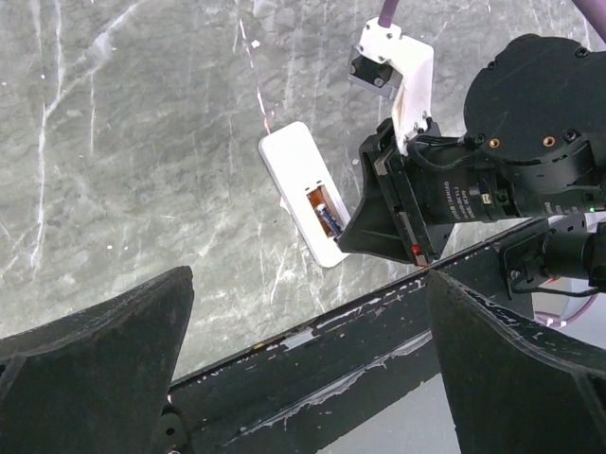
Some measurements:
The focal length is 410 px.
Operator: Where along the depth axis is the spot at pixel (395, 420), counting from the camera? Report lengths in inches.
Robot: 17 inches, roughly.
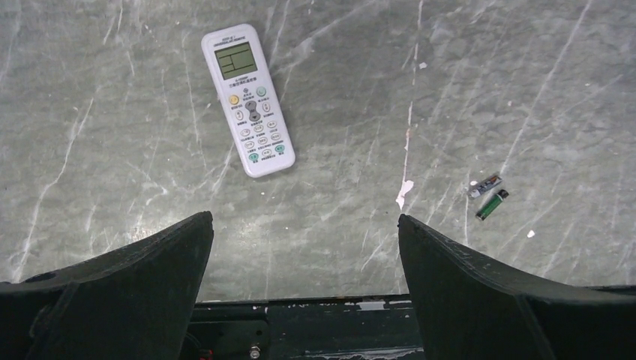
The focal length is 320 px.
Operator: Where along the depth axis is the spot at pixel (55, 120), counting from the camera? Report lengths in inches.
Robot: 11 inches, roughly.
